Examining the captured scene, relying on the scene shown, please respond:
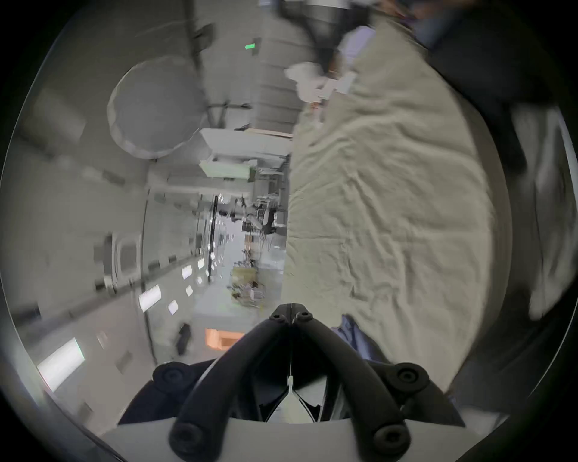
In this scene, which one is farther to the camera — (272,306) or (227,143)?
(272,306)

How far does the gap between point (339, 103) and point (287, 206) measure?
312.6cm

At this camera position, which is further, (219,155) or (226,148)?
(219,155)

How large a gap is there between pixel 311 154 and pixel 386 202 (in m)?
0.56

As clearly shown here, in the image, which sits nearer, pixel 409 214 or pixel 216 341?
pixel 409 214

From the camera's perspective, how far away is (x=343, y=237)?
48.8 cm

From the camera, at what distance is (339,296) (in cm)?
47.3

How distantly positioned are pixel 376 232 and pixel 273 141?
3136 mm

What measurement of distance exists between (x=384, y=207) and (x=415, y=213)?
0.09 meters

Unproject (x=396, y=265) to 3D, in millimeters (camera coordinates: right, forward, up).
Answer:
(208, 288, -67)

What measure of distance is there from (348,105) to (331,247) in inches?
19.24

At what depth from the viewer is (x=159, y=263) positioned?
6371 millimetres

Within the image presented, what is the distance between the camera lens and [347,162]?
48.4 centimetres

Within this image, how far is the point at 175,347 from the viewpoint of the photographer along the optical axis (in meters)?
4.63

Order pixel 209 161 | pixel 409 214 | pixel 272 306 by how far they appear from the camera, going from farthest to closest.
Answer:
pixel 272 306 → pixel 209 161 → pixel 409 214

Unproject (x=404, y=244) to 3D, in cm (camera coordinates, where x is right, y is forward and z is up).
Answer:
(21.6, 27.3, -2.6)

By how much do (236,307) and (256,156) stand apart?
615.9cm

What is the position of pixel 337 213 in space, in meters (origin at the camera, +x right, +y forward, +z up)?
(0.155, 0.533, 0.059)

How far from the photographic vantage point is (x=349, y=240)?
460mm

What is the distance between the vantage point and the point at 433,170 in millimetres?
206

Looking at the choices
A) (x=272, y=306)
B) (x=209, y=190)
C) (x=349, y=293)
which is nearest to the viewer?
(x=349, y=293)

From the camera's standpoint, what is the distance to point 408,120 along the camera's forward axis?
0.781ft

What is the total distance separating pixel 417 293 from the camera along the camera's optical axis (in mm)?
227
